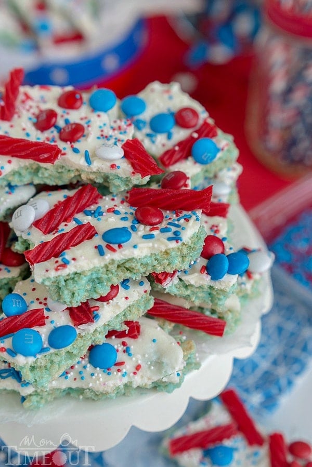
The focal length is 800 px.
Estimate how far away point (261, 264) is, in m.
0.422
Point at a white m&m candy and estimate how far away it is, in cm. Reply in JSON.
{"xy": [109, 152], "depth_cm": 38.1}
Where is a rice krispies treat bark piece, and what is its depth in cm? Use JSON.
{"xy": [107, 240], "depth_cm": 36.5}
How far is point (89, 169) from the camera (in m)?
0.385
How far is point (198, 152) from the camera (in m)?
0.404
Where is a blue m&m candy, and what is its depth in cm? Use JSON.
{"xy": [27, 342], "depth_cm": 35.7}
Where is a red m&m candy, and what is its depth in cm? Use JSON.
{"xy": [149, 215], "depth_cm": 37.0}
